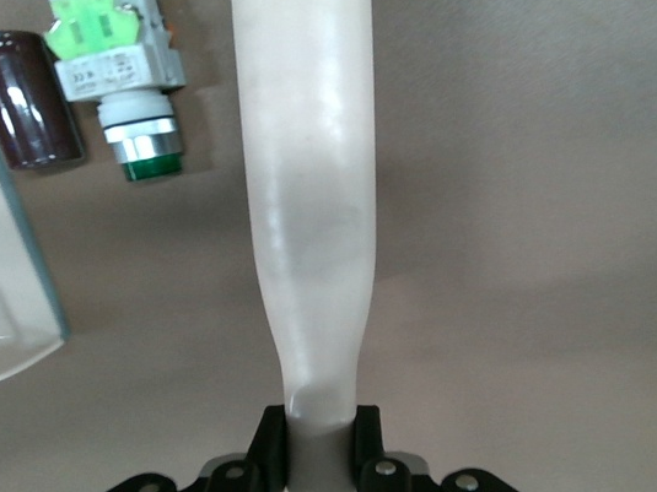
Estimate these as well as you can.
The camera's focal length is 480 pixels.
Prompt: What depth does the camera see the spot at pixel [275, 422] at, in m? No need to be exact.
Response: Its depth is about 0.14 m.

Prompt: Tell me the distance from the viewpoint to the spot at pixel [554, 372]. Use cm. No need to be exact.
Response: Approximately 21 cm.

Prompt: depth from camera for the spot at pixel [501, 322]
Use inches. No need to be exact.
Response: That's 8 in.

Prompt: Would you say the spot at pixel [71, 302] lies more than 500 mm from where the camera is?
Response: no

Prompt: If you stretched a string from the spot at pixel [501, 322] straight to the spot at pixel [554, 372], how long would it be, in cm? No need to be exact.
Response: Roughly 4 cm in a straight line.

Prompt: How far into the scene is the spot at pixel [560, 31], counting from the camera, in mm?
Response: About 166 mm.

